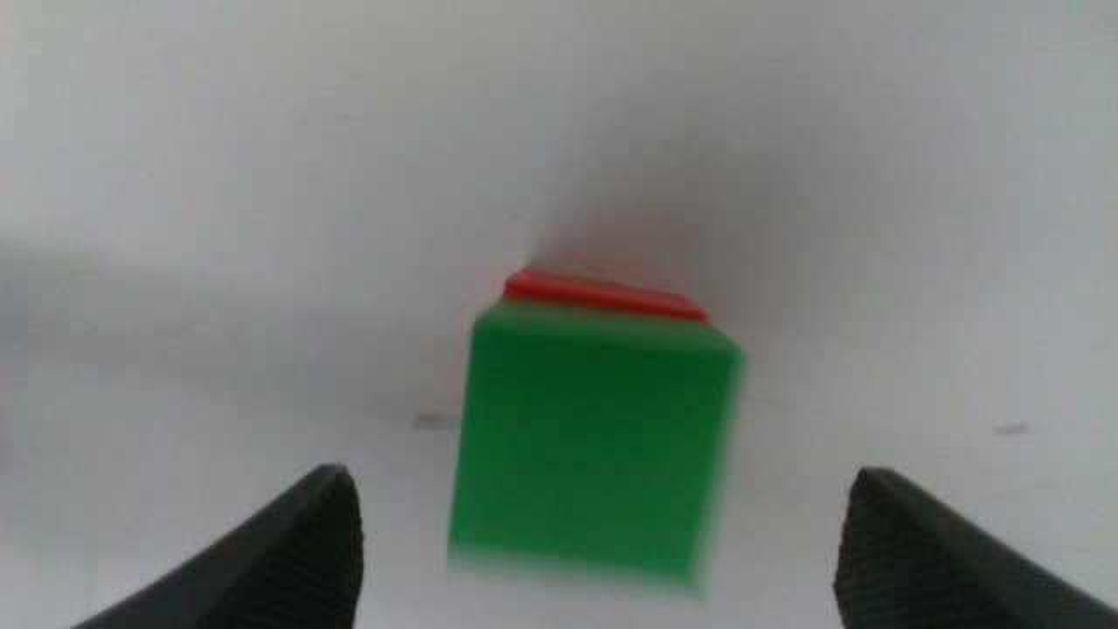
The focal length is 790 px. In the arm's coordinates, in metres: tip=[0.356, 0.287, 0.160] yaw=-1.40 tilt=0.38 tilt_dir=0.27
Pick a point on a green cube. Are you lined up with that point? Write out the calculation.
Green cube: at (600, 385)
Where the gripper would land: (596, 500)
Offset right in the picture ≈ 0.002 m
Offset up in the picture ≈ 0.021 m
Picture right, in the arm's axes = (cos(yaw), sin(yaw)) = (cos(-1.40), sin(-1.40)) = (0.170, -0.985)
Picture up, in the arm's axes = (-sin(yaw), cos(yaw)) = (0.985, 0.170)
Move = offset right × picture right + offset up × picture up = 0.002 × (0.170, -0.985) + 0.021 × (0.985, 0.170) = (0.021, 0.002) m
Goal = tip + move = (0.356, 0.287) + (0.021, 0.002) = (0.377, 0.289) m
Length of the move = √(0.021² + 0.002²) = 0.021 m
Lined up (within 0.02 m)? 0.021 ≥ 0.02, so no
